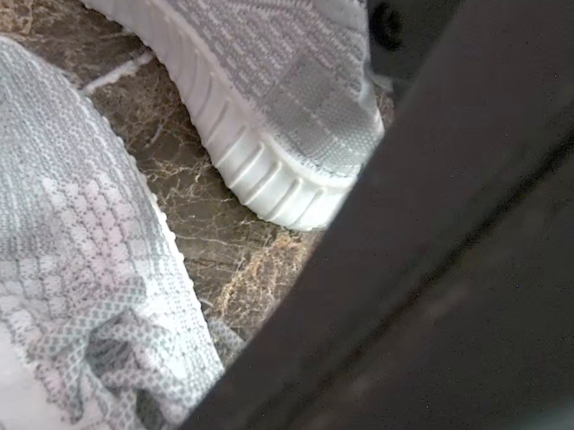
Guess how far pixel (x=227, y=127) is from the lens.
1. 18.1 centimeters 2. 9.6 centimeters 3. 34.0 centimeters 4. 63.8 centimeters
1. 18.1 centimeters
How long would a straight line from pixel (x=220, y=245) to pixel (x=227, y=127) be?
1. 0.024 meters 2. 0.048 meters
2. 0.048 meters
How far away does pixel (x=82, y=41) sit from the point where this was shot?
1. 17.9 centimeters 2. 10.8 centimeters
1. 17.9 centimeters
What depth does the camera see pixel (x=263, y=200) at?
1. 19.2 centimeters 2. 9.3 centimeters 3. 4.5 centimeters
1. 19.2 centimeters
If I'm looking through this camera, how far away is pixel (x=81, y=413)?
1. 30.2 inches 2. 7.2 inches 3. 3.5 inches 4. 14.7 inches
3. 3.5 inches
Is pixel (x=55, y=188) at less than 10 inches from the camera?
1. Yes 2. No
1. Yes
